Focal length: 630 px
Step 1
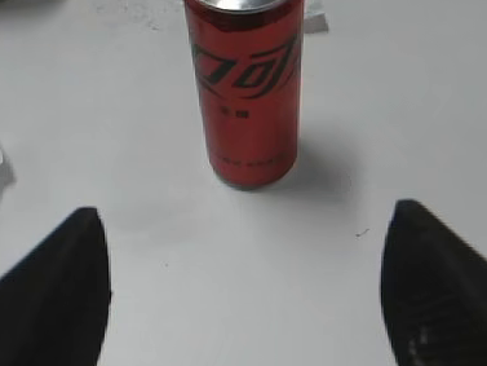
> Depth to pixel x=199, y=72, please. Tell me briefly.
Close to 0.312 m.
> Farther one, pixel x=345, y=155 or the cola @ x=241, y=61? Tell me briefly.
Pixel x=345, y=155 is further away.
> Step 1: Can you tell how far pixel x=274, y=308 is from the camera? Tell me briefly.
That's 0.343 m.
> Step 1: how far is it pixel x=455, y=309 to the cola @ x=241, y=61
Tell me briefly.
0.211 m or so.
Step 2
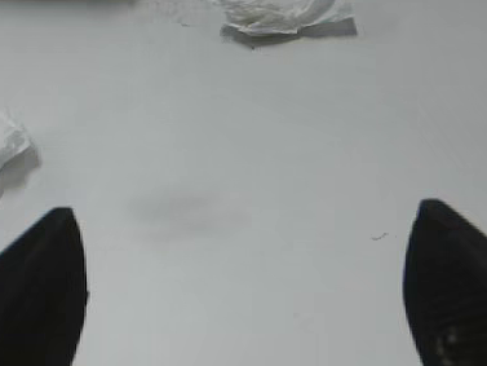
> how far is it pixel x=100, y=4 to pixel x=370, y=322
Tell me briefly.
I get 0.311 m.
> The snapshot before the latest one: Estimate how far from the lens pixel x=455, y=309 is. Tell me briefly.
Pixel x=455, y=309 sits about 0.089 m away.
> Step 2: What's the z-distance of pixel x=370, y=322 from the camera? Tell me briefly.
Its depth is about 0.339 m.
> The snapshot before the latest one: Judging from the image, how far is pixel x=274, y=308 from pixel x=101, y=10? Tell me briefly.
That's roughly 0.268 m.
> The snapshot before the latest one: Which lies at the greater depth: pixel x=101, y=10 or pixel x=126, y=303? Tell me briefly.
It would be pixel x=101, y=10.
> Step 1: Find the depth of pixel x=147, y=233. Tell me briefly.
Roughly 0.371 m.
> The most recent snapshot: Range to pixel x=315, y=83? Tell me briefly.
About 0.431 m.
